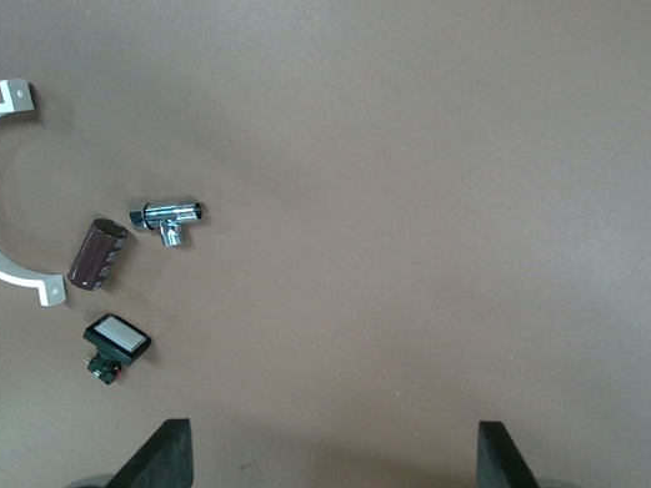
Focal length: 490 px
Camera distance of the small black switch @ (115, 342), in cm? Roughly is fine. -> 44 cm.
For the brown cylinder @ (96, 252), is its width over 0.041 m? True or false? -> False.
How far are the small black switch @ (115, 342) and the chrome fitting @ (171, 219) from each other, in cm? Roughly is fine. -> 13 cm.
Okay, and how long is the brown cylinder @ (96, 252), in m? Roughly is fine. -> 0.07 m.
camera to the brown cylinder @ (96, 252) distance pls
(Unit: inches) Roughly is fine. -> 17 in.
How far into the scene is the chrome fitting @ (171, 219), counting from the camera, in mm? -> 418 mm.
